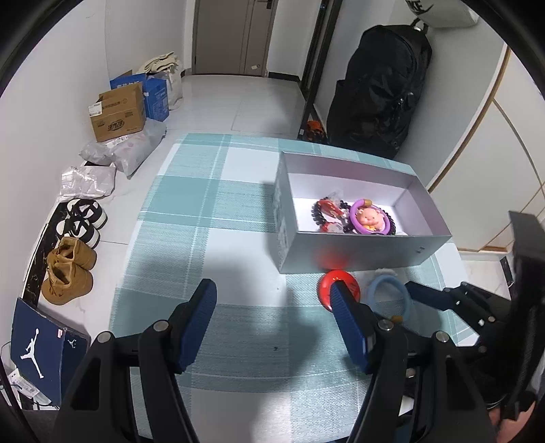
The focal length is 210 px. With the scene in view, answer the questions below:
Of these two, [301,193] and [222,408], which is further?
[301,193]

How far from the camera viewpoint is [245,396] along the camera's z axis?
0.118 metres

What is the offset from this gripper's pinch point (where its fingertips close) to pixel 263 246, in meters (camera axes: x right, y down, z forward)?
(-0.008, -0.021, 0.067)

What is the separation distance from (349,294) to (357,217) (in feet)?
0.449

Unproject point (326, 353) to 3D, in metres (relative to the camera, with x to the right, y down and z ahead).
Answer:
(0.044, 0.098, 0.146)

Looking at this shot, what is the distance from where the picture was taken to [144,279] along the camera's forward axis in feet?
0.512

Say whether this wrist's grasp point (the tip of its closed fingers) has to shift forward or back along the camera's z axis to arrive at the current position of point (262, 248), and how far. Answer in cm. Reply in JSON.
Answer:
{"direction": "forward", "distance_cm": 6.6}

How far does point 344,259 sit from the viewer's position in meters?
0.171

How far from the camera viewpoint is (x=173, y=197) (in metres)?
0.213

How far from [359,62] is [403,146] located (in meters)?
0.261

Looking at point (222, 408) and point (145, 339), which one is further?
point (222, 408)

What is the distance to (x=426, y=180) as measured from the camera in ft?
1.283

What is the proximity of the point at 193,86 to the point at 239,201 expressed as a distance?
1.994 metres

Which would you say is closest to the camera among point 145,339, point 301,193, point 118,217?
point 145,339

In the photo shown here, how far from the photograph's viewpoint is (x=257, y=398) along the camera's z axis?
0.390 ft

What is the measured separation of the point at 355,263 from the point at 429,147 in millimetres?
426

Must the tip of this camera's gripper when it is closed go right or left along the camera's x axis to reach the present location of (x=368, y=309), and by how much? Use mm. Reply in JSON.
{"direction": "right", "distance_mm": 43}

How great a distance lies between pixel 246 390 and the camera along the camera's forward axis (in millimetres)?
122

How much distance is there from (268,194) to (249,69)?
238.6 cm

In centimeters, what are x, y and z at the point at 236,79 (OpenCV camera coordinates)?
(-37.2, -160.5, 175.0)

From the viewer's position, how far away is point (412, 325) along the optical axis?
16.5cm

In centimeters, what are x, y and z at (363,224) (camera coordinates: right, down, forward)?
(9.8, -0.9, 21.1)

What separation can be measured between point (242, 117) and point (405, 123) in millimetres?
1076

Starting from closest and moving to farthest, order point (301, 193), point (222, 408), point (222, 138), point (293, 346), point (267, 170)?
point (222, 408), point (293, 346), point (301, 193), point (267, 170), point (222, 138)

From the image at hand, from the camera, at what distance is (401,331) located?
66mm

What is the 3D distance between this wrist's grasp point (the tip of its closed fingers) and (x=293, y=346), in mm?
60
